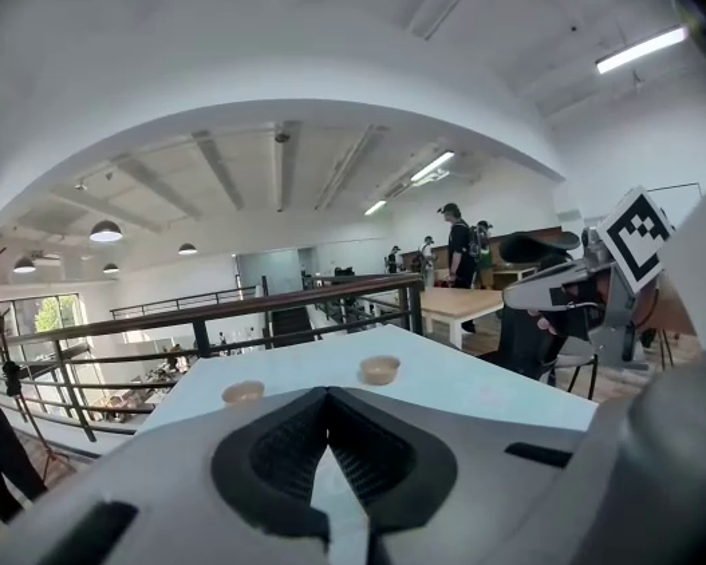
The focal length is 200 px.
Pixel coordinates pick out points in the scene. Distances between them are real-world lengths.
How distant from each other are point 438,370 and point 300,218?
558.7 cm

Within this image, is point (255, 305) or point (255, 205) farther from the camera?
point (255, 205)

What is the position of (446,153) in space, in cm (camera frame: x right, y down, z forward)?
(172.3, -228.9, 318.3)

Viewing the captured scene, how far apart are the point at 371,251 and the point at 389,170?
7.370 ft

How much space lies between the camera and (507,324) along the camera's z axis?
0.563 metres

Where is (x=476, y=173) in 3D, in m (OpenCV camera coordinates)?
(2.851, -2.460, 4.038)

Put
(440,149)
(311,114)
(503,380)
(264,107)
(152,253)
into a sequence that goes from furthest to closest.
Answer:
(152,253)
(440,149)
(311,114)
(264,107)
(503,380)

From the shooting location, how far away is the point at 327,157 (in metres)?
4.039

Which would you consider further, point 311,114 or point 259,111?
point 311,114

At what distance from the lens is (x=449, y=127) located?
4.557 feet

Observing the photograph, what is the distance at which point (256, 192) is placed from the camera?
4.946 m

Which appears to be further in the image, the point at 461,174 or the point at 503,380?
the point at 461,174

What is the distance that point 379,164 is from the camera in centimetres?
439.3

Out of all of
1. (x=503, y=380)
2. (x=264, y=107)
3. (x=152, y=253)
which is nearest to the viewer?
(x=503, y=380)

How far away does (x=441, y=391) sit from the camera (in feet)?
1.519

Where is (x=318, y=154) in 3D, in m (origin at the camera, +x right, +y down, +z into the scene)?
(-0.677, -2.752, 3.882)

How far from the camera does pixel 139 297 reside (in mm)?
3918

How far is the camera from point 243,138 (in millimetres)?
2895

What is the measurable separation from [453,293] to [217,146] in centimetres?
445.8

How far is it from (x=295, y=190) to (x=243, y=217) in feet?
5.444

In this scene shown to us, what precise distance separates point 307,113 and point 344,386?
1.518 metres

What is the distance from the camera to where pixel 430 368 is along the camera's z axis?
0.585 meters

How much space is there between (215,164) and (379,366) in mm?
4756
